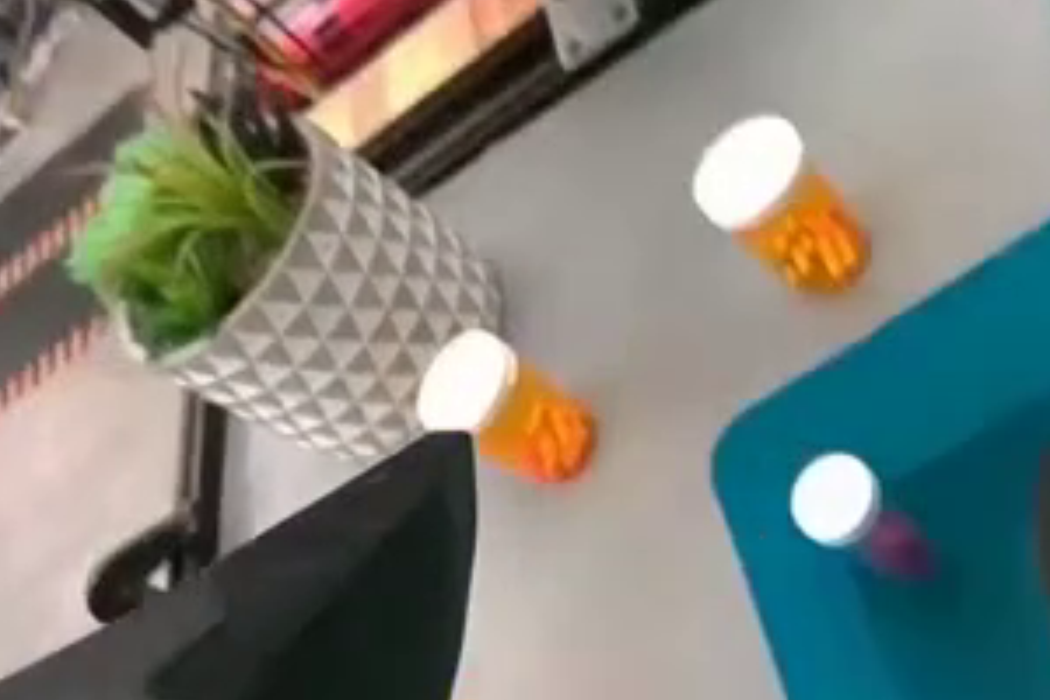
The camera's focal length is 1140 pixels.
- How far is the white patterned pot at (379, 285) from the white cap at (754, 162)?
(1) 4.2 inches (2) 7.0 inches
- (2) 7.0 inches
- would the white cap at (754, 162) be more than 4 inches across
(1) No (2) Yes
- (1) No
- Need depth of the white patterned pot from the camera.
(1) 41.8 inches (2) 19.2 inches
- (2) 19.2 inches
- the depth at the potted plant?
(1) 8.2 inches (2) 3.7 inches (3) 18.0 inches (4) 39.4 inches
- (3) 18.0 inches
